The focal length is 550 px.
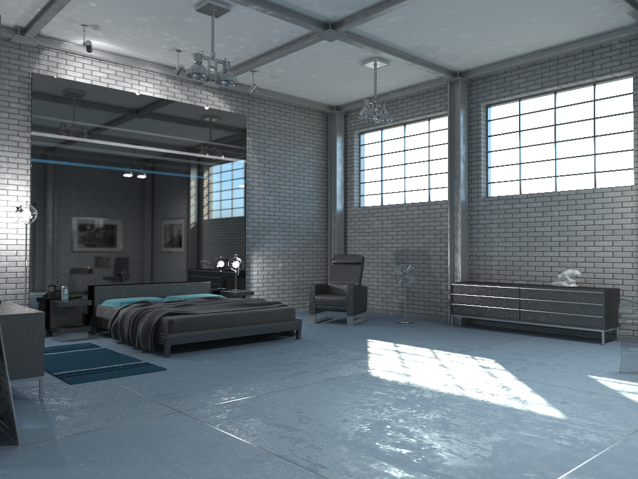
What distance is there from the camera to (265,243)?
996cm

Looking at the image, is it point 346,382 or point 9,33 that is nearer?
point 346,382

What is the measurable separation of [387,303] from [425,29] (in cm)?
493

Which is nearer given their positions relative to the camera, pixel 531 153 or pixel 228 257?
pixel 531 153

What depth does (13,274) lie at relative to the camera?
7222mm

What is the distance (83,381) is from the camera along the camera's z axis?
4.86 m

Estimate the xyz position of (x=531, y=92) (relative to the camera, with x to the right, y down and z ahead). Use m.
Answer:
(3.13, -2.17, 8.16)

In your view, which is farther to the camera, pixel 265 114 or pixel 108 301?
pixel 265 114

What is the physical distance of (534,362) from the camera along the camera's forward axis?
227 inches

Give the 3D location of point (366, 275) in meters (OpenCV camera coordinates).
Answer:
(0.91, 0.68, 10.52)

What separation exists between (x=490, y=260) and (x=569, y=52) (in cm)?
315

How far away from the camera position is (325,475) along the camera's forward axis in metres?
2.86

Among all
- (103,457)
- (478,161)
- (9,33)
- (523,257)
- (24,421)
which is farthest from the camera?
(478,161)

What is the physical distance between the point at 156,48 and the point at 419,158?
4.76 meters

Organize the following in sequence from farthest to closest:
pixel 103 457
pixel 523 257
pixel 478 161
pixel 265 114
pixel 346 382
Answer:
pixel 265 114 → pixel 478 161 → pixel 523 257 → pixel 346 382 → pixel 103 457

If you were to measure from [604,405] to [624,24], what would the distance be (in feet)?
16.7

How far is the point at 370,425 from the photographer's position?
12.1 ft

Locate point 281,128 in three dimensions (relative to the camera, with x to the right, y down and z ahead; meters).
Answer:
(-0.70, -2.05, 10.25)

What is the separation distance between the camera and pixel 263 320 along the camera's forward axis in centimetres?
687

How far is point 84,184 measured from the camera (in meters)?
7.70

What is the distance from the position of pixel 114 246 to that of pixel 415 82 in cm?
550

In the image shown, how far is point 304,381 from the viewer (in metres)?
4.92

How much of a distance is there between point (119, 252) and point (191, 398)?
4.26 metres
